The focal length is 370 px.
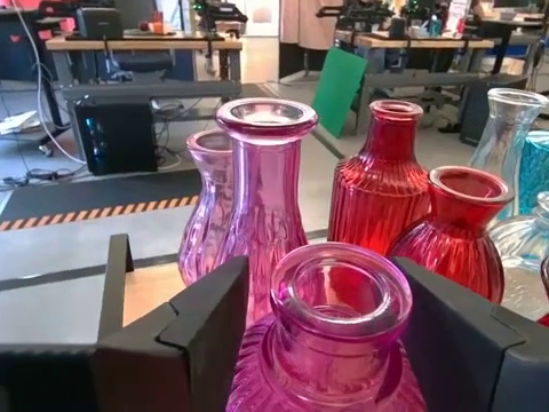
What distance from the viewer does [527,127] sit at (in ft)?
0.772

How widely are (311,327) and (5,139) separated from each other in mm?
3489

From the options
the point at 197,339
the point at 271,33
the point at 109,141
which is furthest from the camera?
the point at 271,33

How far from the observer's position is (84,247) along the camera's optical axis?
6.330 feet

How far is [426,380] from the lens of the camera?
82mm

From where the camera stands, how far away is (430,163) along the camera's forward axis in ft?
9.889

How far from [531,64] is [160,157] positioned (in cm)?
401.6

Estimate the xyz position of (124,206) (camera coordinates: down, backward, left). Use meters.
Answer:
(0.004, -2.282, 0.910)

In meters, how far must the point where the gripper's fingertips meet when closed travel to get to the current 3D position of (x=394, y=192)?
0.106

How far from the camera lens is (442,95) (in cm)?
383.5

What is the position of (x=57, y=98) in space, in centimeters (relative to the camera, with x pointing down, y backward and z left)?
(-83.9, -296.6, 169.8)

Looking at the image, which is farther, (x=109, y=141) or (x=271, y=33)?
(x=271, y=33)

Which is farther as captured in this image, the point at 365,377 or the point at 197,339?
the point at 365,377

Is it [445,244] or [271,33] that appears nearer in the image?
[445,244]

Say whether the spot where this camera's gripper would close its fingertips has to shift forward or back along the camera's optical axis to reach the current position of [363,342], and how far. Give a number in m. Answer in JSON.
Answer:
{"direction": "back", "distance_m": 0.032}

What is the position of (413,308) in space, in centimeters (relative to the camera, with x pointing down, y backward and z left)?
(2.4, -8.7, -3.3)

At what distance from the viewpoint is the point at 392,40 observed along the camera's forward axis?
10.157ft

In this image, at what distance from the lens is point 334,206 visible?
22.7cm

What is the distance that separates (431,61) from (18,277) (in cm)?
367.7

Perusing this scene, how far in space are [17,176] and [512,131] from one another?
3039mm

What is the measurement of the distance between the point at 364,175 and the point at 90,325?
1588mm

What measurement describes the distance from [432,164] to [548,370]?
3226 mm

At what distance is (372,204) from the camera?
20.2 cm

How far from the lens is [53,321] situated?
1.519 m

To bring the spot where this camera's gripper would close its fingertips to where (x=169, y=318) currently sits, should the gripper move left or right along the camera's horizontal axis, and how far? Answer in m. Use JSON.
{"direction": "left", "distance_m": 0.034}

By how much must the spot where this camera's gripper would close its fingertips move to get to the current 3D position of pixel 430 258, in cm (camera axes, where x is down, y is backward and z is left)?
(0.4, -6.2, -5.9)

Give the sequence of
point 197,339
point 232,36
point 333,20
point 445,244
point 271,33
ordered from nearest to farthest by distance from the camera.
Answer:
1. point 197,339
2. point 445,244
3. point 232,36
4. point 333,20
5. point 271,33
